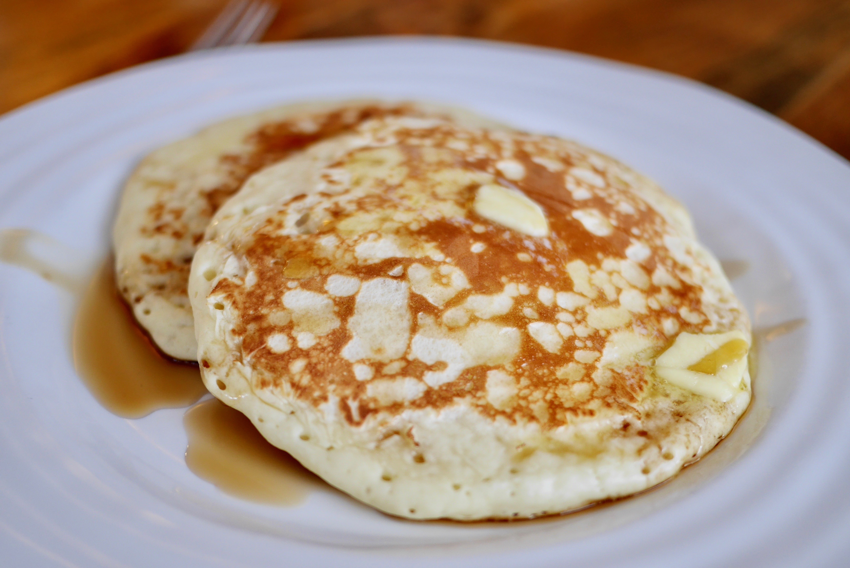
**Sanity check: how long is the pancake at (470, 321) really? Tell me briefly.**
Approximately 129 mm.

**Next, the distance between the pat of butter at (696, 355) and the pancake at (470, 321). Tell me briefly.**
I get 55 mm.

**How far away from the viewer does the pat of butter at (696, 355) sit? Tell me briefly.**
About 213 mm.

